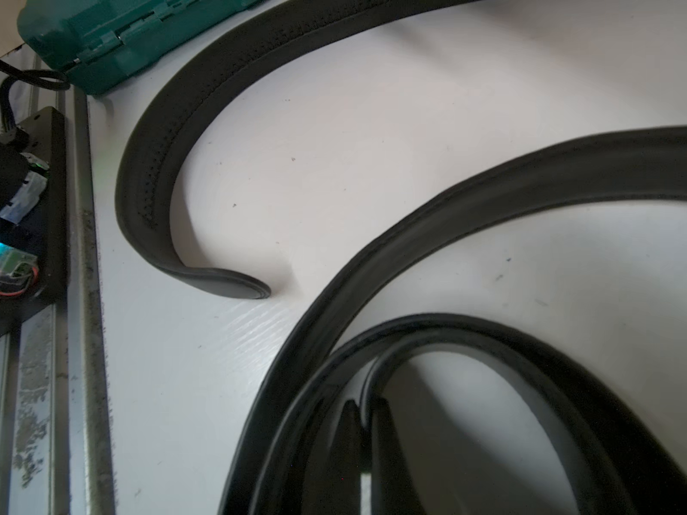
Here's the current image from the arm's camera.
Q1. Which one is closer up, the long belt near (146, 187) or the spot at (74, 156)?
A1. The closer one is the long belt near (146, 187).

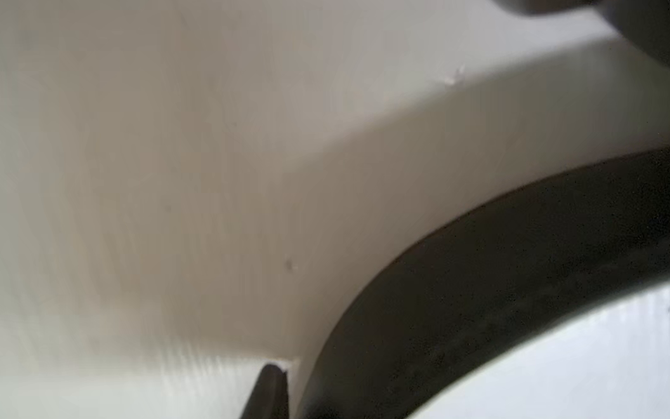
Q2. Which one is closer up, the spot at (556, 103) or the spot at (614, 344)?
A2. The closer one is the spot at (556, 103).

